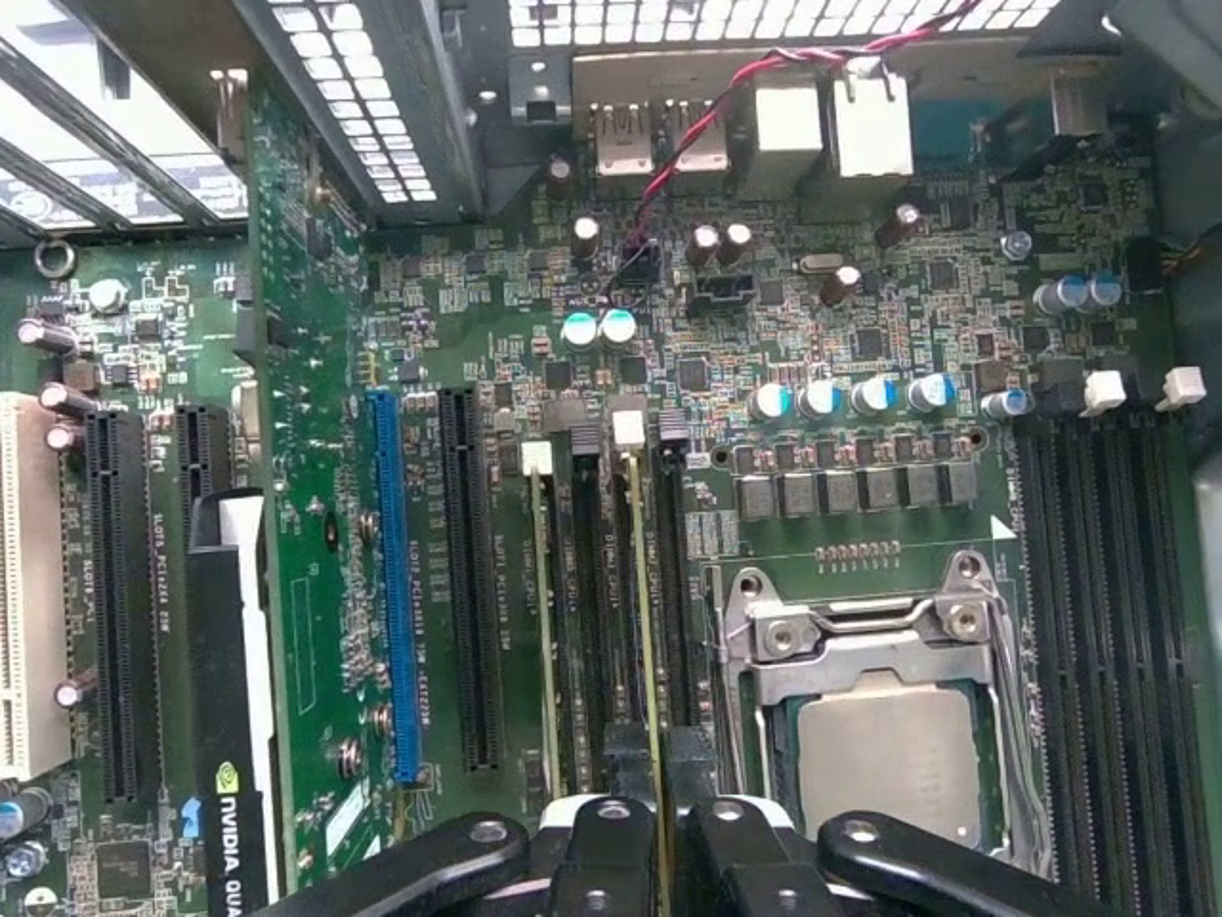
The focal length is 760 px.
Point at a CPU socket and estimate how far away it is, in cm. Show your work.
Pixel: (886, 736)
Opposite edges: (728, 734), (1023, 711)
Size in pixels = sqrt((1023 - 728)^2 + (734 - 711)^2) = 296 px
Actual size ≈ 7.5 cm
Distance from the camera = focal length * actual size / size in pixels = 760 * 7.5 / 296 = 19.3 cm
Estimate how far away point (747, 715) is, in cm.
18.3
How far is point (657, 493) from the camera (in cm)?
18.4
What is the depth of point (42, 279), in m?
0.183
